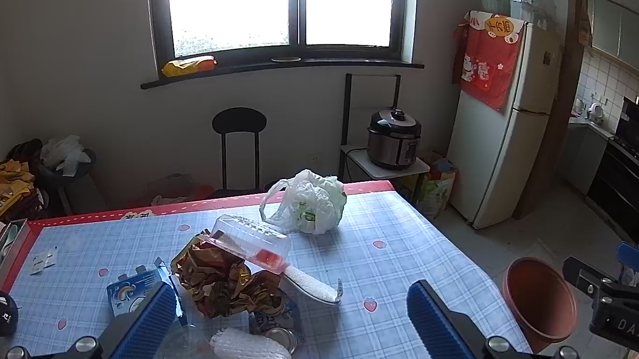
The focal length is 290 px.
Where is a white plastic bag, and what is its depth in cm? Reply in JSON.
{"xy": [314, 201], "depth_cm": 60.6}
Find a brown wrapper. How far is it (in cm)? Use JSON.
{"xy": [222, 287], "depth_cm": 42.8}
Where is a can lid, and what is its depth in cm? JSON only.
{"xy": [277, 334], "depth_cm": 41.8}
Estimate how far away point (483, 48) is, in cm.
122.9
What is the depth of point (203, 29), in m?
1.191
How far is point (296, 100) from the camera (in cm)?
143.8
